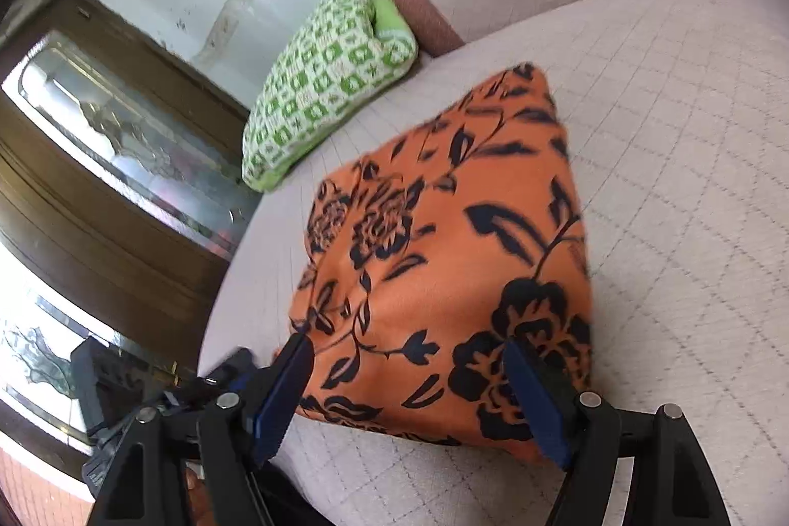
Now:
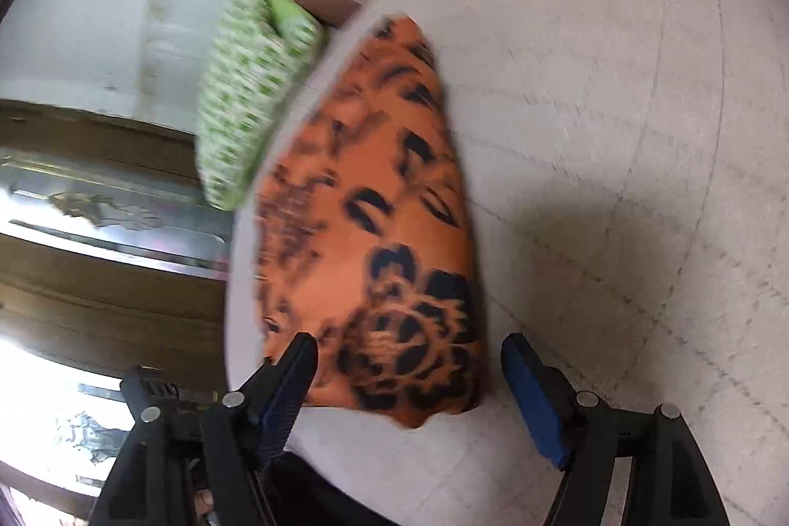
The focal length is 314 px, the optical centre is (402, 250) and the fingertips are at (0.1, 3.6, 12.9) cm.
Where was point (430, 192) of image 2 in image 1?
[578, 245]
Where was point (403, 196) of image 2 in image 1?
[556, 237]
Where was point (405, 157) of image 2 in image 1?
[554, 199]
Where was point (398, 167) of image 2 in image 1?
[549, 206]
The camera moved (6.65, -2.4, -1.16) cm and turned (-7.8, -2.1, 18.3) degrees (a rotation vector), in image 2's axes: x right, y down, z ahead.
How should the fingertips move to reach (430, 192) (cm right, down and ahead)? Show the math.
Same point in image 1: (578, 245)
Lens distortion: too large to triangulate
Estimated depth ≈ 13.9 cm
Right of the camera = (x − centre x) × depth ÷ focal length = (430 − 402) × 13.9 ÷ 314 = 1.2 cm
Down from the camera = (y − centre y) × depth ÷ focal length = (192 − 250) × 13.9 ÷ 314 = -2.6 cm
Offset = (right, down, depth) − fingertips = (1.2, -2.6, 13.9) − (0.1, 3.6, 12.9) = (1.1, -6.2, 1.0) cm
If I closed now, would that point be between the fingertips? no
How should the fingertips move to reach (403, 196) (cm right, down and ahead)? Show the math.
Same point in image 1: (556, 237)
Lens distortion: too large to triangulate
Estimated depth ≈ 14.2 cm
Right of the camera = (x − centre x) × depth ÷ focal length = (403 − 402) × 14.2 ÷ 314 = 0.0 cm
Down from the camera = (y − centre y) × depth ÷ focal length = (196 − 250) × 14.2 ÷ 314 = -2.4 cm
Offset = (right, down, depth) − fingertips = (0.0, -2.4, 14.2) − (0.1, 3.6, 12.9) = (-0.1, -6.0, 1.3) cm
If I closed now, would that point be between the fingertips? no
